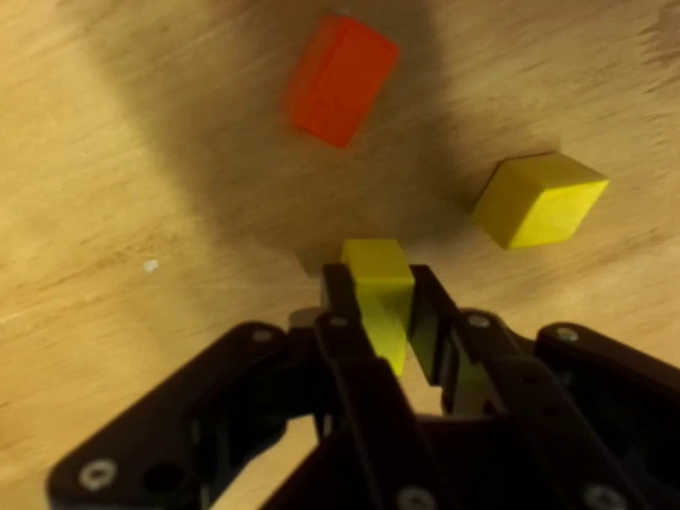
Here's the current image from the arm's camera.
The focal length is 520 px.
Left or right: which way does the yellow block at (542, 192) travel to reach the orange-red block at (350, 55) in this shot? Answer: left
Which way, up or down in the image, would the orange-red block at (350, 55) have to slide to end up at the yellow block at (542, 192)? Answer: down
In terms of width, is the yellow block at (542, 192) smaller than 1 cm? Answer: no
